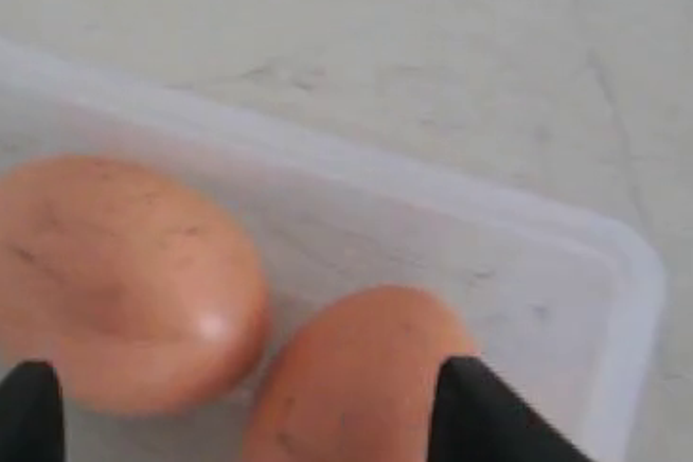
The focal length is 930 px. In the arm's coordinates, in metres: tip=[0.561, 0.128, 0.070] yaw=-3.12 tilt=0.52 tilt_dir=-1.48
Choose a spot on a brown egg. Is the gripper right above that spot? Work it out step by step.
Brown egg: at (99, 267)
Going straight down, the gripper lands at: (252, 434)
Offset right in the picture: about -0.025 m
Offset up in the picture: about 0.026 m
Picture right, in the arm's axes = (cos(yaw), sin(yaw)) = (cos(-3.12), sin(-3.12)) = (-1.000, -0.022)
Picture up, in the arm's axes = (-sin(yaw), cos(yaw)) = (0.022, -1.000)
Move = offset right * picture right + offset up * picture up = -0.025 * (-1.000, -0.022) + 0.026 * (0.022, -1.000) = (0.026, -0.025) m
Goal = tip + move = (0.561, 0.128) + (0.026, -0.025) = (0.587, 0.103) m
Distance to move = sqrt(0.026^2 + (-0.025)^2) = 0.036 m
Lined up (within 0.02 m)? 0.036 >= 0.02, so no
